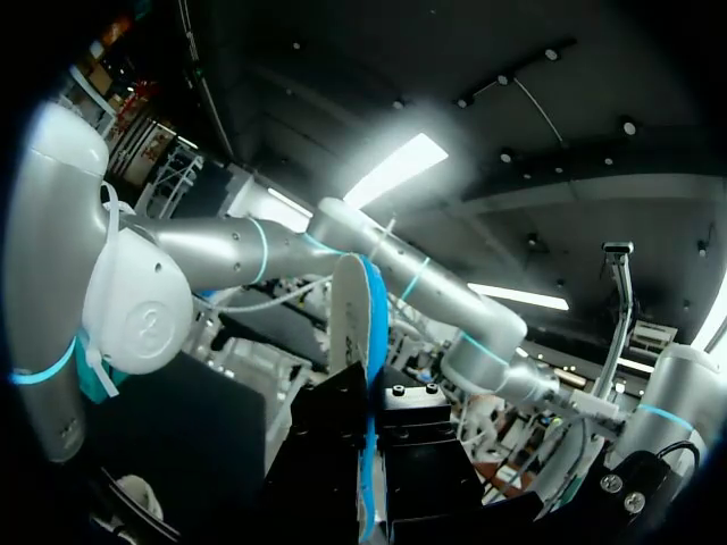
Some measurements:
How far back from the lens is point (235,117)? 314cm
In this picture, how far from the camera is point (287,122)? 295cm
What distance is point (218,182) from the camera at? 151cm
